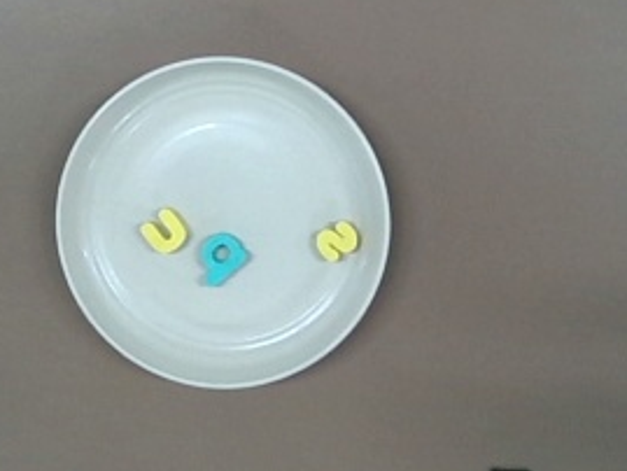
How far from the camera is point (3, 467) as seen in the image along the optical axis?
0.589m

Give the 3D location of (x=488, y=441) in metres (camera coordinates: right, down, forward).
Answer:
(0.108, 0.127, 0.577)

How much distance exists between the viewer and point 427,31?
1.755 ft

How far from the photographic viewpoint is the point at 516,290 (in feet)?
1.838

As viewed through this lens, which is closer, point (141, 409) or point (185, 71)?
point (185, 71)

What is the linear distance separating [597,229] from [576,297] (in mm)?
43

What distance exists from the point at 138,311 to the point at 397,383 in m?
0.166

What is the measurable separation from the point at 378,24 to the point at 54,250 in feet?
0.802

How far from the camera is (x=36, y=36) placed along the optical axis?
21.25 inches

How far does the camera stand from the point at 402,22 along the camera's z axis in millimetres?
534

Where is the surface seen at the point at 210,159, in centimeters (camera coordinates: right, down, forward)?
(-6.3, -4.7, 54.7)

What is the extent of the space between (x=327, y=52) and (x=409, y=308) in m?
0.165

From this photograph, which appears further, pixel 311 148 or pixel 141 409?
pixel 141 409

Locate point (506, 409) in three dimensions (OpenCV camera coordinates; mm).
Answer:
(119, 106, 573)

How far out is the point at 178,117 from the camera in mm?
541

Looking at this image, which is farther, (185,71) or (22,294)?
(22,294)

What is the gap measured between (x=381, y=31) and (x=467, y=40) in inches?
2.04

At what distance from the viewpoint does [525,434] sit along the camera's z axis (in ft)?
1.887

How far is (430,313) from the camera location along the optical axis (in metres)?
0.564

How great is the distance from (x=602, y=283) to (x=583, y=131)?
0.306 ft

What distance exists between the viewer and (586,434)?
1.884 ft
